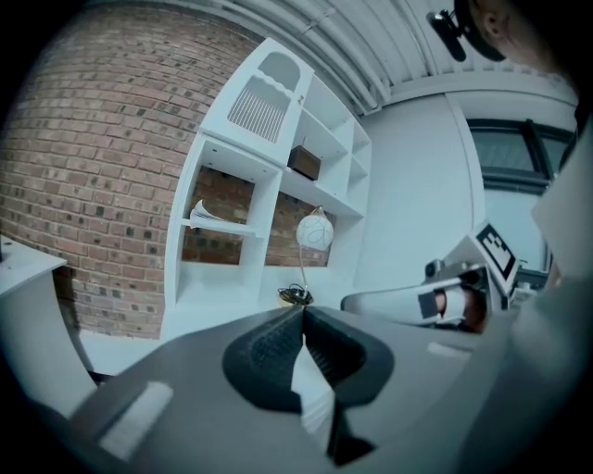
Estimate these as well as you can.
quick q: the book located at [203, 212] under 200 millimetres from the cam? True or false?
false
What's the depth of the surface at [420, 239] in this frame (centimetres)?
roughly 84.7 centimetres
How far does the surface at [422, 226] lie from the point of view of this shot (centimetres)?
roughly 84.3 centimetres
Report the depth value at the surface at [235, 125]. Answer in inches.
roughly 13.2 inches
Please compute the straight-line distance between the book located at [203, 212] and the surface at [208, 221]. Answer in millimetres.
roughly 28 millimetres
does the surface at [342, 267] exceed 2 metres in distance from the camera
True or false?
false
